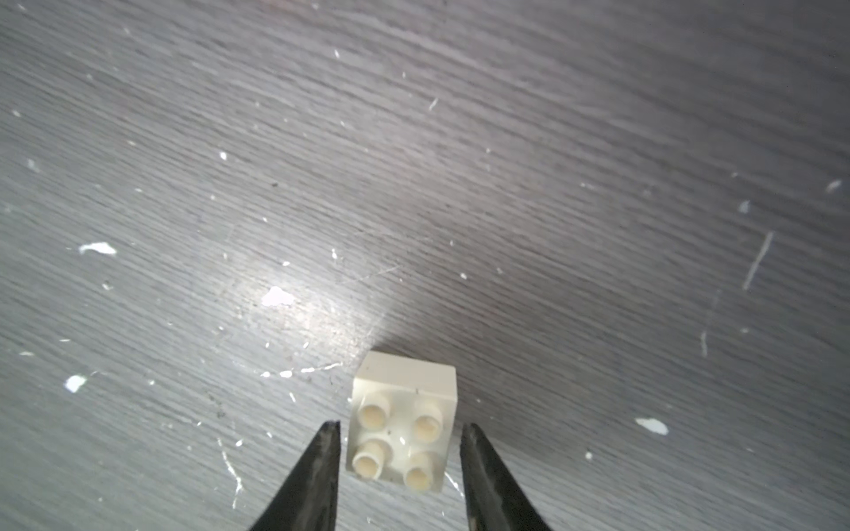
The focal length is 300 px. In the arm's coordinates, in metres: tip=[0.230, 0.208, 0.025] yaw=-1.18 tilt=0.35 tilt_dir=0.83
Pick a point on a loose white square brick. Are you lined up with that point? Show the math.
Loose white square brick: pixel (404, 382)
Where the gripper would land: (429, 439)
Offset right in the image ≈ -0.007 m
Offset up in the image ≈ 0.020 m
Image right, in the arm's axes = (cos(yaw), sin(yaw)) = (cos(-1.18), sin(-1.18)) = (0.381, -0.925)
Image up, in the arm's axes = (-sin(yaw), cos(yaw)) = (0.925, 0.381)
Move = offset right × image right + offset up × image up = -0.007 × (0.381, -0.925) + 0.020 × (0.925, 0.381) = (0.016, 0.014) m
Goal = tip + move = (0.230, 0.208) + (0.016, 0.014) = (0.246, 0.222) m
Distance to move = √(0.016² + 0.014²) = 0.021 m
Lined up (within 0.02 m)? 0.021 ≥ 0.02, so no
